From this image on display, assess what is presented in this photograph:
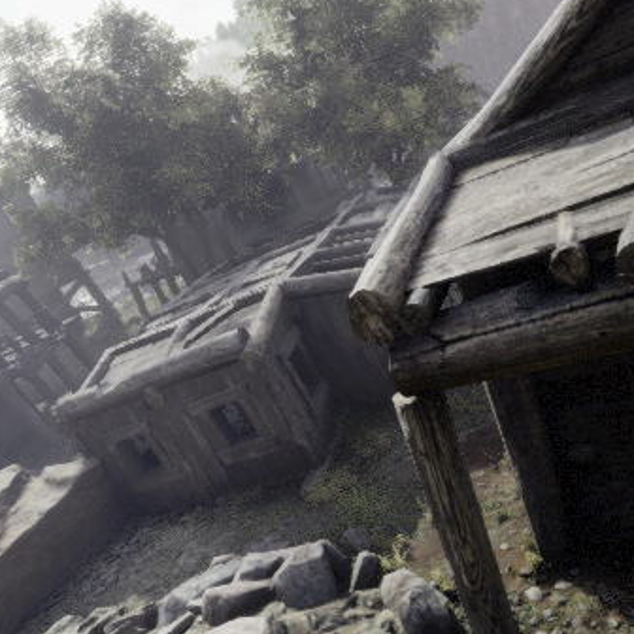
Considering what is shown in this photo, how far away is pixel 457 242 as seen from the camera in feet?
15.1

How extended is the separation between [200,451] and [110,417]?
190cm

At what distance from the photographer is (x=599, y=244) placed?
540cm

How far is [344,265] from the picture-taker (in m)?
14.8

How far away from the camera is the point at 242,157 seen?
95.5ft

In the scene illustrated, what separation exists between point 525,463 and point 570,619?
182 cm

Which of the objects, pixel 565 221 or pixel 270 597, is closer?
pixel 565 221

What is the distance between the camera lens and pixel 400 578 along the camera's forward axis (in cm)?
701

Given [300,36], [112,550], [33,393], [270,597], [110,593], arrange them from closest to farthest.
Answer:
[270,597], [110,593], [112,550], [300,36], [33,393]

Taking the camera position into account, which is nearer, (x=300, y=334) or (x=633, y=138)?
(x=633, y=138)

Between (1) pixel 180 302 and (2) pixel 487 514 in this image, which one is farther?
(1) pixel 180 302

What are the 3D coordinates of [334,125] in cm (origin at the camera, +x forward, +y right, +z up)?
(2297, 85, 649)

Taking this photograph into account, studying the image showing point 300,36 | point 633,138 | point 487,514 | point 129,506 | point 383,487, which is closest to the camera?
point 633,138

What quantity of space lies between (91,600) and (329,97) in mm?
17645

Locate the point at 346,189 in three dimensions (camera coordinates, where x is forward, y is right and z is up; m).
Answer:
(33.18, 1.77, 6.32)

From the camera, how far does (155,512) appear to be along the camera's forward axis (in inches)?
530

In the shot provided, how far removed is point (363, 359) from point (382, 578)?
6.40m

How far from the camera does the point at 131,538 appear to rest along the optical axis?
12738 millimetres

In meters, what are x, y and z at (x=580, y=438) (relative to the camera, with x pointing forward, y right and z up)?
(6.25, 2.94, -1.35)

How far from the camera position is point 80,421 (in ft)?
42.8

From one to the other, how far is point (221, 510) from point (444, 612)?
6754 mm

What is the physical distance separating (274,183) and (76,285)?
535 inches

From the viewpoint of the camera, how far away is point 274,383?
11.5m
